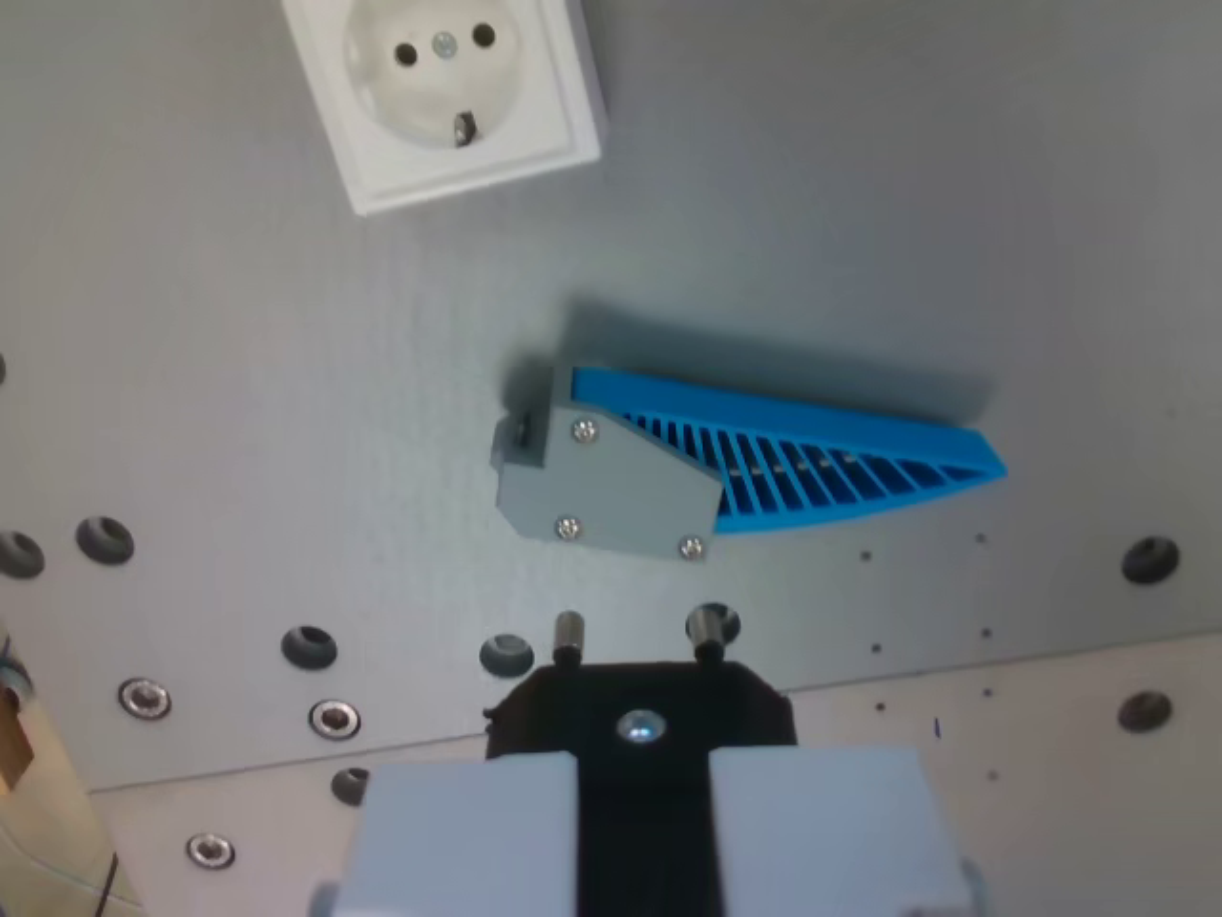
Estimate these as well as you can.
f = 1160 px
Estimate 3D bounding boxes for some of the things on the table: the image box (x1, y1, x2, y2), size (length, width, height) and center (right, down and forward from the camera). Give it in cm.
- blue gray fin gripper finger: [498, 367, 1006, 560]; [13.5, 4.0, 4.2]; [3.8, 0.2, 33.8] cm

